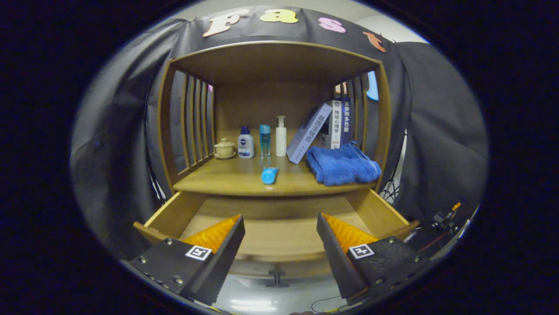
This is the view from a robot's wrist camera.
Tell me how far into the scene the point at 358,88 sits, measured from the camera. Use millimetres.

It's about 368 mm away.

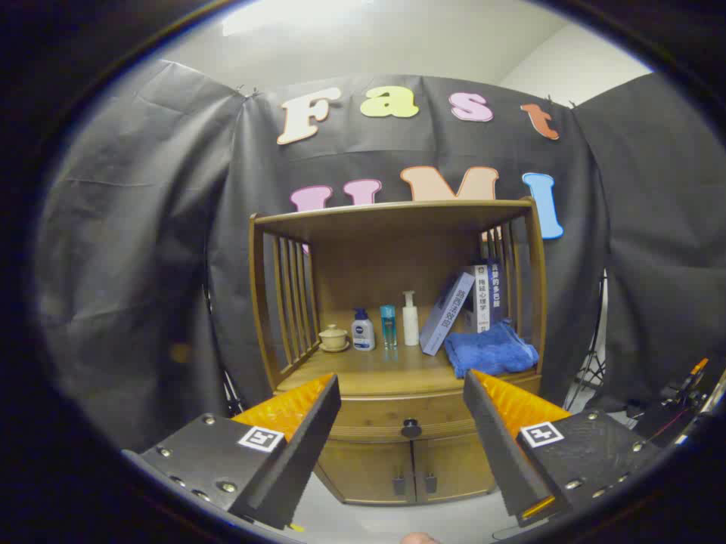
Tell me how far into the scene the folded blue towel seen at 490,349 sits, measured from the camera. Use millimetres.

It's about 428 mm away.

